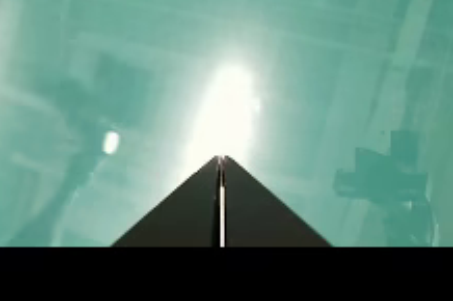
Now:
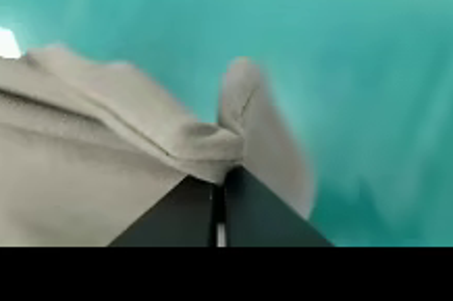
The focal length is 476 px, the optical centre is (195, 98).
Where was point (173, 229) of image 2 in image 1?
on the gripper
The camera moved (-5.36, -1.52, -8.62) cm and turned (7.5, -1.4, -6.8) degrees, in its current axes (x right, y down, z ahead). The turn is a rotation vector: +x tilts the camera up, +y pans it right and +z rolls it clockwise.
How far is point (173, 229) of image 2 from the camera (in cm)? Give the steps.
In image 1: it moves with the camera, so can't triangulate
Depth by eye ≈ 11.2 cm
